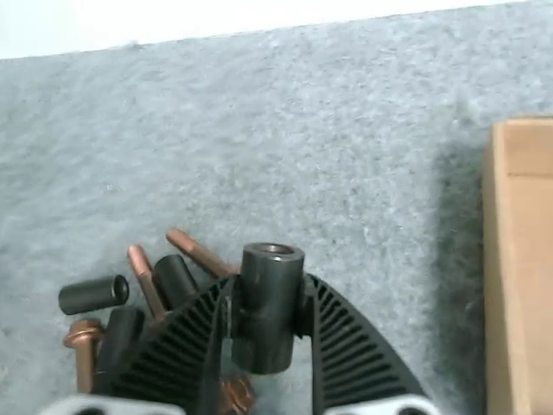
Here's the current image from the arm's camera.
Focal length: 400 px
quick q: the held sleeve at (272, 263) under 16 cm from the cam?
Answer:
yes
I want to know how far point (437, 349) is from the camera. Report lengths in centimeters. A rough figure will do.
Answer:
Roughly 18 cm.
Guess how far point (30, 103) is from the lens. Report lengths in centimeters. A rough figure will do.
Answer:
Its depth is about 40 cm.
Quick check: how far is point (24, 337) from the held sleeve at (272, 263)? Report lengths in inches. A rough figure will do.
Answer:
About 8 in, straight-line.
